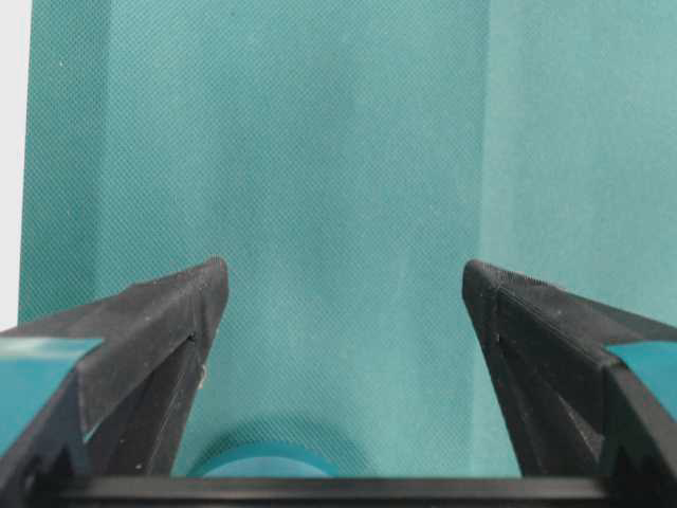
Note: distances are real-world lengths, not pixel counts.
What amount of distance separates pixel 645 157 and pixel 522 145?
4.6 centimetres

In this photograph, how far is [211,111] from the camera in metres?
0.228

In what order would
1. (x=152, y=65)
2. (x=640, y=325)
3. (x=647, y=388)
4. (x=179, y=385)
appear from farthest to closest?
(x=152, y=65)
(x=179, y=385)
(x=640, y=325)
(x=647, y=388)

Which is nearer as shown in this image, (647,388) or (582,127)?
(647,388)

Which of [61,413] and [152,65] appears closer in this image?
[61,413]

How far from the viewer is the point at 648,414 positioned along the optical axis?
0.282 feet

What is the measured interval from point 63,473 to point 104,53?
6.60 inches

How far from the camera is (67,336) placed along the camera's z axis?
0.354 ft

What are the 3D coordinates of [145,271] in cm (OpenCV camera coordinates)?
(-6.1, 0.7, 22.5)

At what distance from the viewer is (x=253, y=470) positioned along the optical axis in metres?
0.218

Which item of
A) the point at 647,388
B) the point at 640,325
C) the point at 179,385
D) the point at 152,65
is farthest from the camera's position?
the point at 152,65

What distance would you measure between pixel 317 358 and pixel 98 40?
0.130m

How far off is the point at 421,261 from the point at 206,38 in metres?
0.106

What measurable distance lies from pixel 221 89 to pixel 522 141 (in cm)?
10.6

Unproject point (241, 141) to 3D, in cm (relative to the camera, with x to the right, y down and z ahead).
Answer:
(-2.9, -3.7, 22.8)

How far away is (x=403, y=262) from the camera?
0.763 ft

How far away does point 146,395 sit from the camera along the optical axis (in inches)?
5.36

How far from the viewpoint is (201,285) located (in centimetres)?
14.7

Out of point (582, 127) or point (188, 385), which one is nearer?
point (188, 385)

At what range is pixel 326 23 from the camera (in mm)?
232

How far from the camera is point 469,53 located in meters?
0.236

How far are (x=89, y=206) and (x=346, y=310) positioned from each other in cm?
9.3

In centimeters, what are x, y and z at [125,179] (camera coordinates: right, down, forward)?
(-6.7, -2.3, 22.4)
